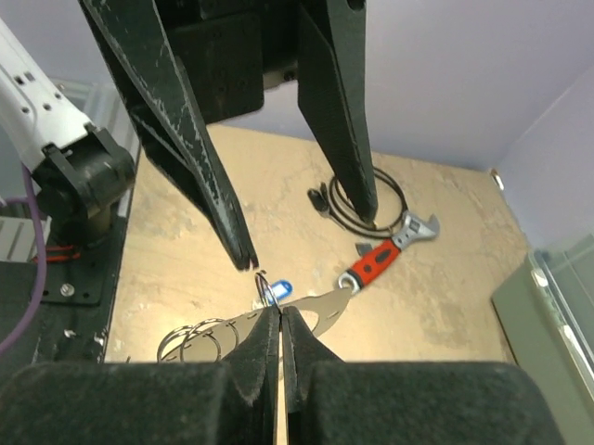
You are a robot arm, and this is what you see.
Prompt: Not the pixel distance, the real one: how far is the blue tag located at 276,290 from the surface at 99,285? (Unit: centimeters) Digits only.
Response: 21.2

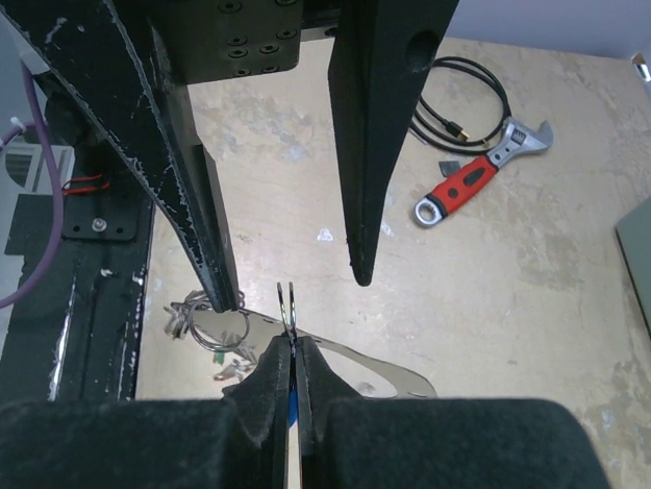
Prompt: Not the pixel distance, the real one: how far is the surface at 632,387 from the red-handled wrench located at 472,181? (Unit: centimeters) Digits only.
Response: 27.8

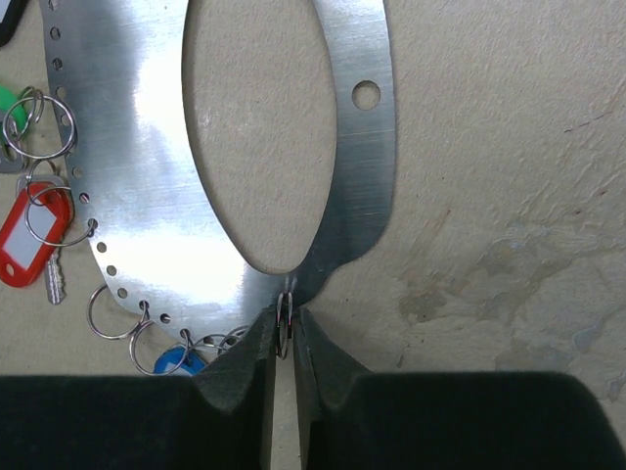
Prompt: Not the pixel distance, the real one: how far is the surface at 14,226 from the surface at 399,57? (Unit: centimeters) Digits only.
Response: 15.7

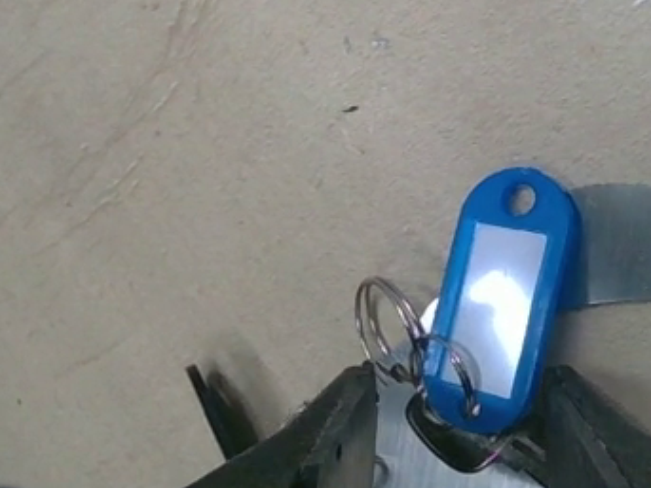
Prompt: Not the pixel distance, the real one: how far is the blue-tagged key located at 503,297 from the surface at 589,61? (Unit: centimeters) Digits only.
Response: 4.5

